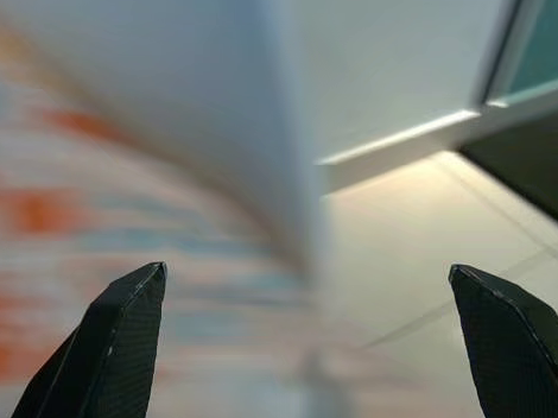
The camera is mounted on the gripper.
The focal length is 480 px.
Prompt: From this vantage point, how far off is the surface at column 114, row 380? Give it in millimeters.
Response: It's about 77 mm away.

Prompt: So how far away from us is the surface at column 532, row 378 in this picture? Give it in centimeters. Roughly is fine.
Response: 8 cm from the camera.

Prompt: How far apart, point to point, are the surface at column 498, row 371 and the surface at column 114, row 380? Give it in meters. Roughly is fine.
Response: About 0.07 m.

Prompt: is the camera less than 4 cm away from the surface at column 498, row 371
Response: No.

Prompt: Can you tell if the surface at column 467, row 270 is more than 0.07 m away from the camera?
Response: Yes.

